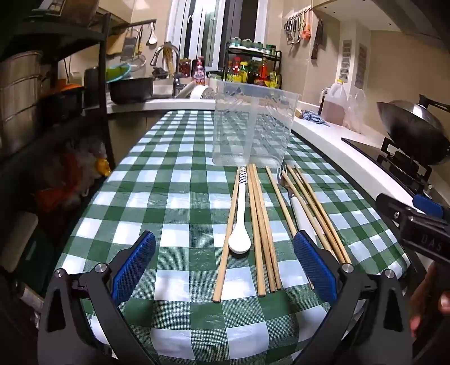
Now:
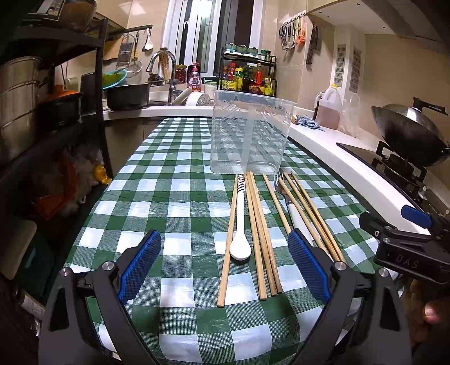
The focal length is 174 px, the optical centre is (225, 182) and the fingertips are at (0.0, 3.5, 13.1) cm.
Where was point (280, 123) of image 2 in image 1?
[284, 116]
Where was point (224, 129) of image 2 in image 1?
[226, 122]
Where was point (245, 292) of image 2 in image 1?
[243, 287]
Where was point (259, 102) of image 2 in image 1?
[263, 96]
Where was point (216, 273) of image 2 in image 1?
[214, 266]
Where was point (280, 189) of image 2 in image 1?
[283, 182]
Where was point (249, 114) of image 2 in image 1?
[252, 107]
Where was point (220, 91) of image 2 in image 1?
[223, 82]
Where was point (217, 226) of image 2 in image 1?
[216, 217]
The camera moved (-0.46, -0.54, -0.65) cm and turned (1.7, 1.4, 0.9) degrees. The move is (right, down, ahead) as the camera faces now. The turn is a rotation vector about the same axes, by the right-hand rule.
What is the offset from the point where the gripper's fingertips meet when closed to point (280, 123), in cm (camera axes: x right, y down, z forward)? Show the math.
Match in image 1: (284, 116)
Lens distortion: small
Without the rotation = (284, 116) rotated by (-1.7, -1.4, -0.9) degrees = (278, 121)
Shift in x = 278 - 280 = -2 px, too small to triangulate
Estimated depth ~ 29.5 cm
Right of the camera ~ 10.1 cm
Down from the camera ~ -11.0 cm
Offset = (right, down, depth) - fingertips = (10.1, -11.0, 29.5) - (0.0, 3.5, 13.1) = (10.1, -14.5, 16.4) cm
Between the fingers? no
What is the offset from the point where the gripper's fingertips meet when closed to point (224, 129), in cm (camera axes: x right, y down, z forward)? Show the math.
Match in image 1: (226, 122)
Lens distortion: small
Without the rotation = (226, 122) rotated by (-1.7, -1.4, -0.9) degrees = (221, 128)
Shift in x = 221 - 224 = -3 px, too small to triangulate
Estimated depth ~ 29.2 cm
Right of the camera ~ -0.2 cm
Down from the camera ~ -9.2 cm
Offset = (right, down, depth) - fingertips = (-0.2, -9.2, 29.2) - (0.0, 3.5, 13.1) = (-0.2, -12.7, 16.1) cm
Between the fingers? no
